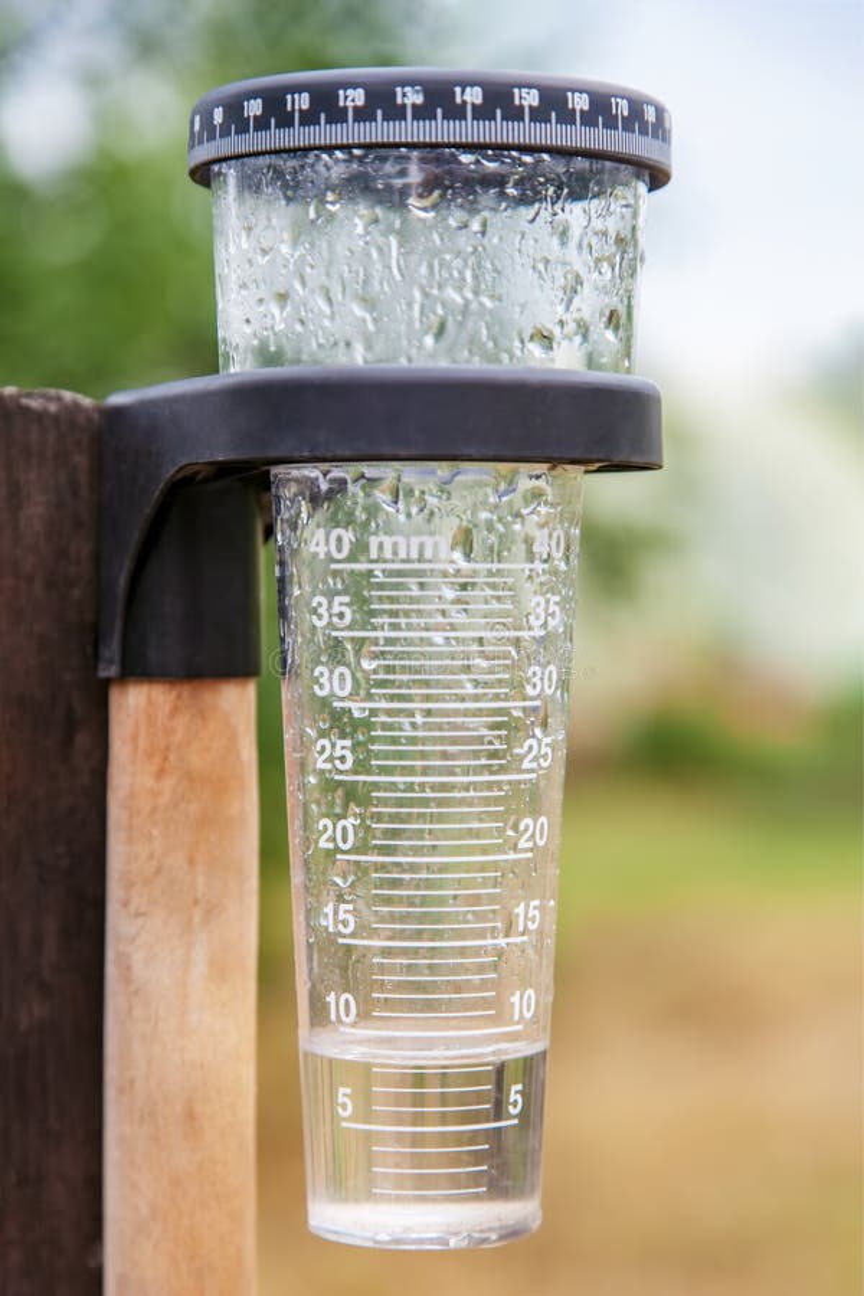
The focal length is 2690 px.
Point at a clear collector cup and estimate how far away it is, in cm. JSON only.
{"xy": [424, 614], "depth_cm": 50.1}
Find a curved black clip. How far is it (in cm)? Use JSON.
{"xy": [298, 422], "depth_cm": 48.8}
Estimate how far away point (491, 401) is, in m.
0.485
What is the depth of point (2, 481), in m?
0.537
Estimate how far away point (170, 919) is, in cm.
53.4
